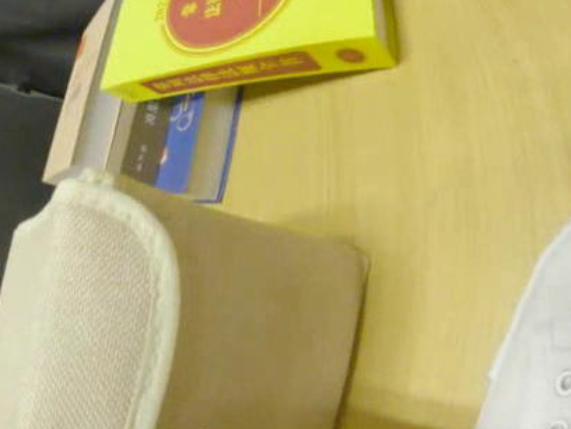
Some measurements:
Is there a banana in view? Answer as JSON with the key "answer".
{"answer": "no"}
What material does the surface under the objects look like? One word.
wood
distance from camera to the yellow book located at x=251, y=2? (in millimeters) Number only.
309
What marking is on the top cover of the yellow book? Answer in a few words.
a red circle with yellow characters
